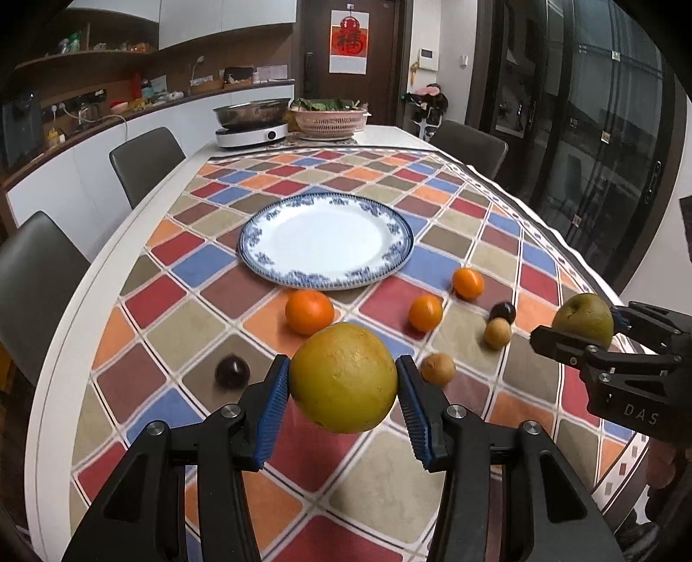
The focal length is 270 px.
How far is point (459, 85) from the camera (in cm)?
144.6
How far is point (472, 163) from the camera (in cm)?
70.4
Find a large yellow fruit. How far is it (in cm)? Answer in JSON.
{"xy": [342, 375], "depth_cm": 9.5}
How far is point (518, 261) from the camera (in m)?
0.33
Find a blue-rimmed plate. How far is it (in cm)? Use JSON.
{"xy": [311, 241], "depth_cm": 32.6}
